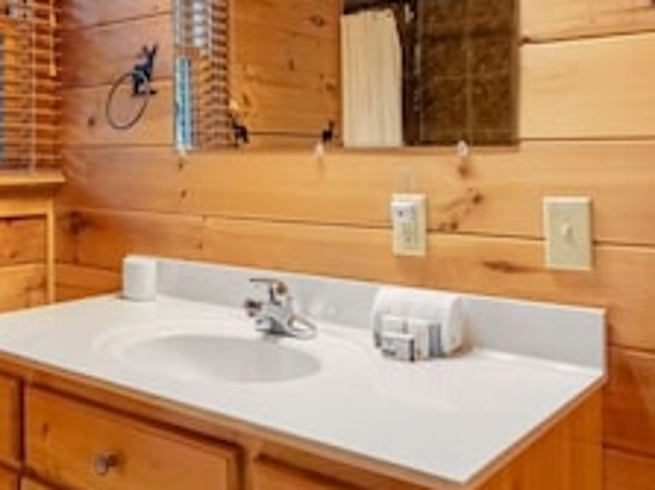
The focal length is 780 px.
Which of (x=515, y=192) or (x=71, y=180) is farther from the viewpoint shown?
(x=71, y=180)

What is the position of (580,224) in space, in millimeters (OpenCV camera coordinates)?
(409, -40, 1325)

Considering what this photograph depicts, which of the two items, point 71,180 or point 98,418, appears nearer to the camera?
point 98,418

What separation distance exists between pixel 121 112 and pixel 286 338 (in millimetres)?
822

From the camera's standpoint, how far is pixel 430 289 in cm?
150

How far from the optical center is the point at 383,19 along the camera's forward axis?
1.53 meters

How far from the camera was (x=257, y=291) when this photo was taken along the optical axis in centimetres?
160

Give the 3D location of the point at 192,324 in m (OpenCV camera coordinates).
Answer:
(-0.29, 0.16, 1.67)

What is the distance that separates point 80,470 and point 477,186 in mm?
839

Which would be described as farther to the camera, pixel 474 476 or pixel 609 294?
pixel 609 294

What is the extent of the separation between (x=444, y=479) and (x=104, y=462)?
0.62 metres

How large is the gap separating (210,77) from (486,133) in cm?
72

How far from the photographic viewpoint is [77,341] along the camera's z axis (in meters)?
1.48

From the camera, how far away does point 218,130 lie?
1.82 meters

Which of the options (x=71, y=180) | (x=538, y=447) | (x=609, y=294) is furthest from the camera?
(x=71, y=180)

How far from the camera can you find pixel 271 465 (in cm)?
108

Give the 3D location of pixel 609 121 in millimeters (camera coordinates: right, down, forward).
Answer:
(450, -205, 1289)

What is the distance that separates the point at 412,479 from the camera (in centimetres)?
93

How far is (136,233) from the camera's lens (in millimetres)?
2000

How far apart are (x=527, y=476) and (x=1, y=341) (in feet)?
3.14

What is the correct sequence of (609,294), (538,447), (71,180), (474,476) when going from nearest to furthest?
1. (474,476)
2. (538,447)
3. (609,294)
4. (71,180)

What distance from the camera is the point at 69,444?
133cm

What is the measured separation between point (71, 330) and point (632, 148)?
1.09 m
